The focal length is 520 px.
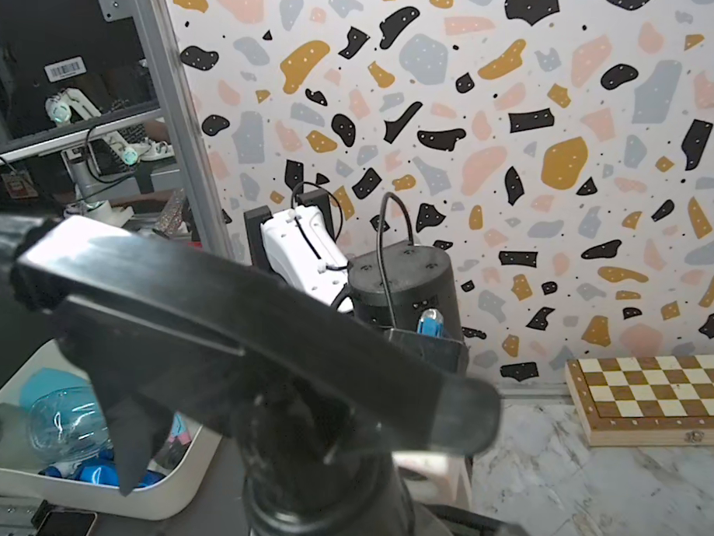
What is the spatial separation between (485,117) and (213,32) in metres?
0.350

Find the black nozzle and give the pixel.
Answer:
(244,342)

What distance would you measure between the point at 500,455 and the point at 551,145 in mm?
378

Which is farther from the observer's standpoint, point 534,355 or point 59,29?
point 534,355

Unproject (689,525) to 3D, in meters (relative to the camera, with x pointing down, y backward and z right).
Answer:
(0.265, -0.604, 0.367)

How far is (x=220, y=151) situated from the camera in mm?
703

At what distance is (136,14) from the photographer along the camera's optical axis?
58.9cm

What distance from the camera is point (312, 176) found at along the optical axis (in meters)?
0.714

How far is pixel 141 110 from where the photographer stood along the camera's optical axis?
76.2cm

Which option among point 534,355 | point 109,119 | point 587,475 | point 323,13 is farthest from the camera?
point 534,355

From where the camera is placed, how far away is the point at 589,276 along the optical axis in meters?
0.752

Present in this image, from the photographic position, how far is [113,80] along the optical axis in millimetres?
753

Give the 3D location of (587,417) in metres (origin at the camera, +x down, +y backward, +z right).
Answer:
(0.180, -0.697, 0.297)

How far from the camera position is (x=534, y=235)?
2.396 feet

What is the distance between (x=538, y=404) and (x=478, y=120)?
380 mm

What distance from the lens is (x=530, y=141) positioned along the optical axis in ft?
2.190

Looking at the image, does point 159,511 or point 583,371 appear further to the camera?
point 583,371

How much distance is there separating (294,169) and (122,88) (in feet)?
0.982
